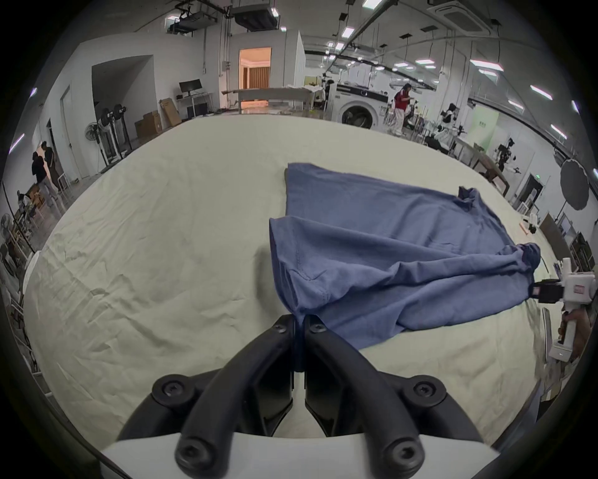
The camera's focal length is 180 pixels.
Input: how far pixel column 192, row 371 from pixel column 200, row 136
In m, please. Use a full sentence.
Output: From pixel column 192, row 371 to pixel column 200, row 136 it is 0.626 m.
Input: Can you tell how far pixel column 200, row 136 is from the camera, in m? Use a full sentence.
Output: In camera coordinates, pixel column 200, row 136 has a depth of 0.461 m.
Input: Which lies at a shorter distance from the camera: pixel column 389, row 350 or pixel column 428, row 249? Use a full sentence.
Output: Of pixel column 389, row 350 and pixel column 428, row 249, the camera is closer to pixel column 389, row 350.
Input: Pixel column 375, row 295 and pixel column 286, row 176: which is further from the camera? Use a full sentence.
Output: For pixel column 375, row 295 versus pixel column 286, row 176, the deeper object is pixel column 286, row 176.
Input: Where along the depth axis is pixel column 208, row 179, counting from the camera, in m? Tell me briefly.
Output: The camera depth at pixel column 208, row 179 is 0.269 m.
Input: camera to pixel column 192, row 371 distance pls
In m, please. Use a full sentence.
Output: Seen from the camera, pixel column 192, row 371 lies at a depth of 0.096 m.
